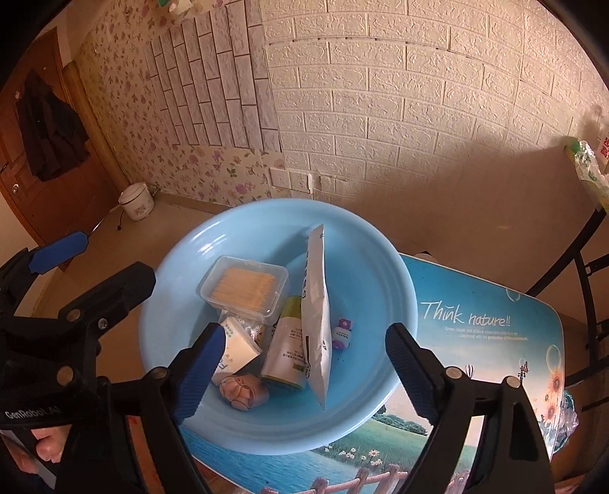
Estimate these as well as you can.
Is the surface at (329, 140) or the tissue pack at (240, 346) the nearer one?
tissue pack at (240, 346)

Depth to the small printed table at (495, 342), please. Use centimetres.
21.9

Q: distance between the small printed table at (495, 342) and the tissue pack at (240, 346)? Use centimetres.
31.7

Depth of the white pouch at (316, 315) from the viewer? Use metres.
0.198

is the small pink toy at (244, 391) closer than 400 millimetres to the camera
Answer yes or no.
Yes

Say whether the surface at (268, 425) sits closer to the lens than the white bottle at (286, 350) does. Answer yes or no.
Yes

